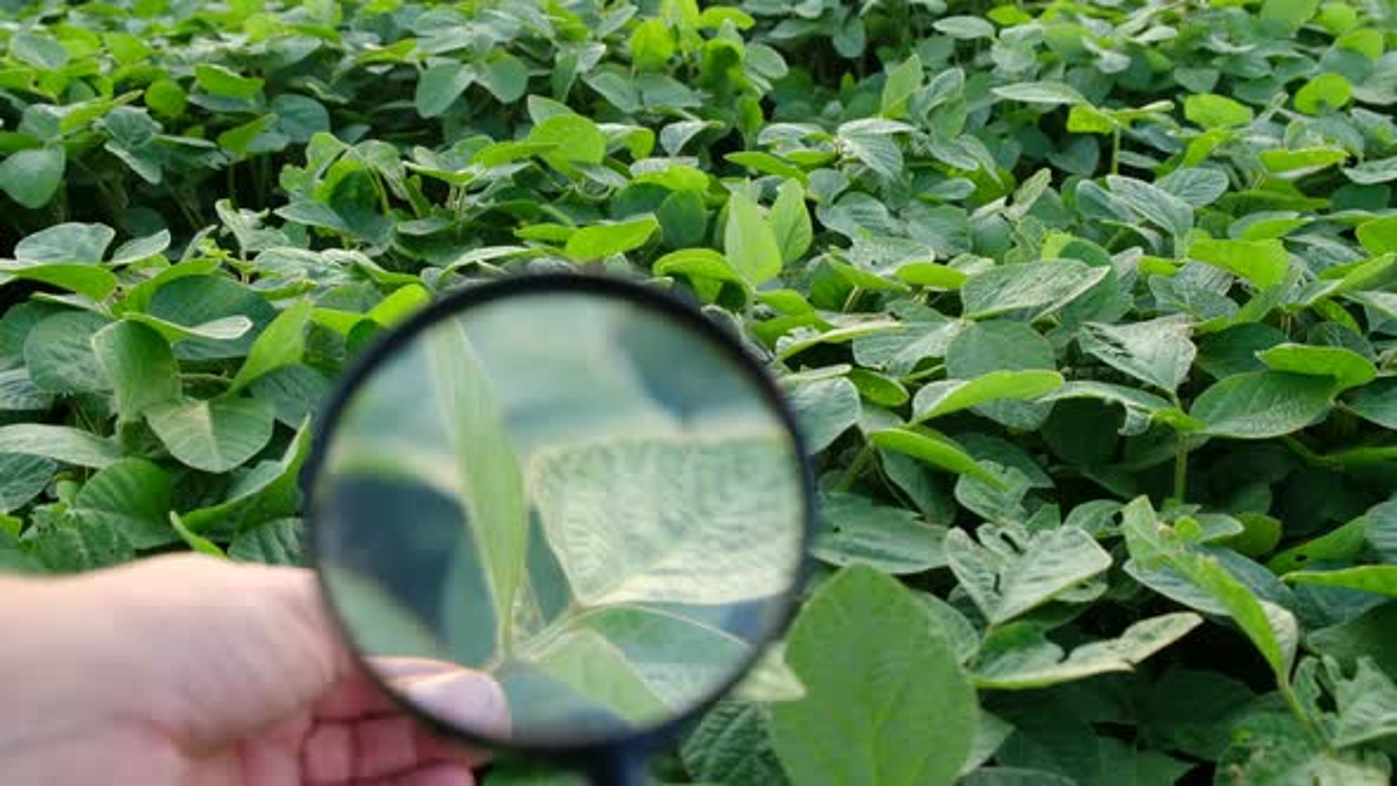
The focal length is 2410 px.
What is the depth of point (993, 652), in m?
0.409
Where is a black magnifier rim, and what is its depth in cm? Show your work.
Position in the image: (557, 287)
Edge pixels: (429, 306), (713, 704)
Apparent size = √((713 − 429)² + (704 − 306)²) = 489 px
True size ≈ 7.2 cm
Distance = focal length × true size / apparent size = 2410 × 7.2 / 489 = 35.5 cm
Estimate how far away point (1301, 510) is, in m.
0.495
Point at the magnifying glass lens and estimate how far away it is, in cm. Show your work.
Position in the image: (559, 517)
Edge pixels: (318, 526), (801, 507)
Apparent size = √((801 − 318)² + (526 − 507)²) = 483 px
True size ≈ 7.7 cm
Distance = focal length × true size / apparent size = 2410 × 7.7 / 483 = 38.4 cm
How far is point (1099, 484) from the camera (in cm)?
49.6
